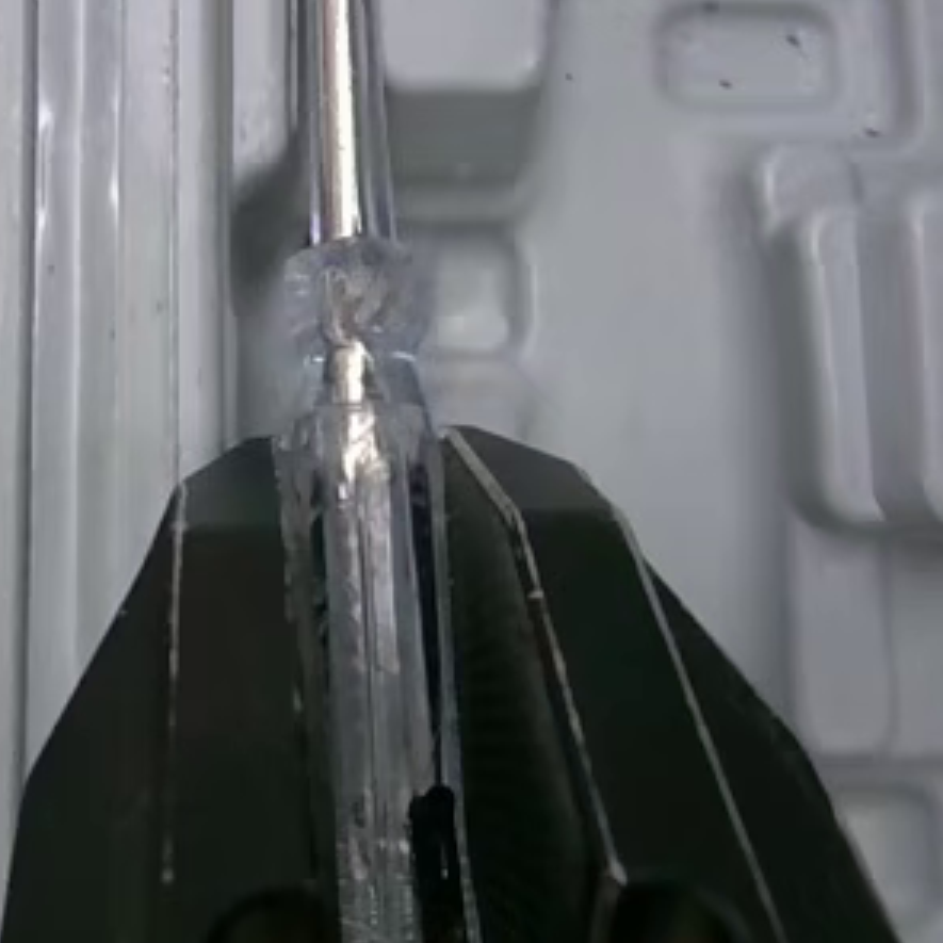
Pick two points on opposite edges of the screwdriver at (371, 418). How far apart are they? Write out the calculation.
Real span ≈ 1.1 cm
Endpoints: (284, 425), (428, 414)
Span in the image = √((428 − 284)² + (425 − 414)²) = 144 px
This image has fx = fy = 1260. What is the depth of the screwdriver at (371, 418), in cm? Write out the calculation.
Depth = focal length × real span ÷ span in the image = 1260 × 1.1 ÷ 144 = 9.6 cm
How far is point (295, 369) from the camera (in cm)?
9.8
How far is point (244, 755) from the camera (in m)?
0.062
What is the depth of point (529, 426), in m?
0.118
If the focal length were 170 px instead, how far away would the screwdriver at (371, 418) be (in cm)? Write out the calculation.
Depth = focal length × real span ÷ span in the image = 170 × 1.1 ÷ 144 = 1.3 cm
